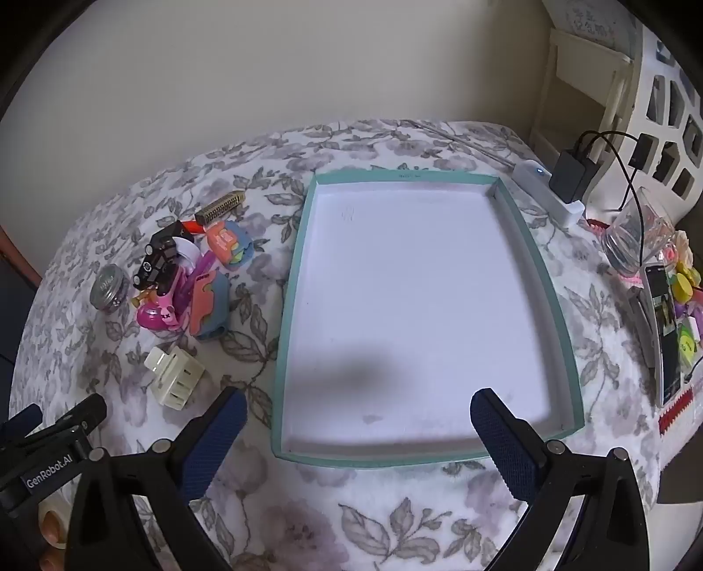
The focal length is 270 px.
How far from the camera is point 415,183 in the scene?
0.977ft

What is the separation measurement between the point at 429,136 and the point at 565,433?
46.3 centimetres

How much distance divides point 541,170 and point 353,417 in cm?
40.4

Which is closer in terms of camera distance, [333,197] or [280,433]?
[280,433]

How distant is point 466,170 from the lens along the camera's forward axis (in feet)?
1.084

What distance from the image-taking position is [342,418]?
0.191 meters

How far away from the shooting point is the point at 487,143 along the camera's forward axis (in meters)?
0.376

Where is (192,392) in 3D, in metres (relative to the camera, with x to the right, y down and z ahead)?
(-0.152, 0.077, 0.210)

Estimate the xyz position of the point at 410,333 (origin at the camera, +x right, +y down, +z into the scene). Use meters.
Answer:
(0.044, 0.020, 0.218)

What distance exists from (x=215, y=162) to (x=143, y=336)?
0.359 meters

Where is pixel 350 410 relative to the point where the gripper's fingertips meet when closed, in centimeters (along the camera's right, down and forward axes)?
(-0.5, 3.9, 6.4)

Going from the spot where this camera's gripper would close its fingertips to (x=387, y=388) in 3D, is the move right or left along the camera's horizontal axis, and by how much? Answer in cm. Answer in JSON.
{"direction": "right", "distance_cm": 2.2}

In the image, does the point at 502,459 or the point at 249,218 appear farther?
the point at 249,218

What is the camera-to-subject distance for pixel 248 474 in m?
0.174

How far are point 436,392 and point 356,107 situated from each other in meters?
0.516

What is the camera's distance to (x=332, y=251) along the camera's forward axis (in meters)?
0.268

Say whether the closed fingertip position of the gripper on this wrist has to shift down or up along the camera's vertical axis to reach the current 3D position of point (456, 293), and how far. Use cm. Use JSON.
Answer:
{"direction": "up", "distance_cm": 5.1}

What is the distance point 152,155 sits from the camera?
0.428 metres

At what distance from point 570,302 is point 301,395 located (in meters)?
0.278

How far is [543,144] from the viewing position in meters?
0.396

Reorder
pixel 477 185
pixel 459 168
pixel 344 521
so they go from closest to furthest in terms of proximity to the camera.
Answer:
1. pixel 344 521
2. pixel 477 185
3. pixel 459 168

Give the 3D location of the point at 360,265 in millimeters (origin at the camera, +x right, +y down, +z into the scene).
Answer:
(4, -42, 256)

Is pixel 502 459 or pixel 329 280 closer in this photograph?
pixel 502 459

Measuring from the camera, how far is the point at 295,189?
0.330m

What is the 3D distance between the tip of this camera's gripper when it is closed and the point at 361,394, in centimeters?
7.5

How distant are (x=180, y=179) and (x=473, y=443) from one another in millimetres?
609

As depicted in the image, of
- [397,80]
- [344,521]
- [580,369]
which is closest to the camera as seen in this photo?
[344,521]
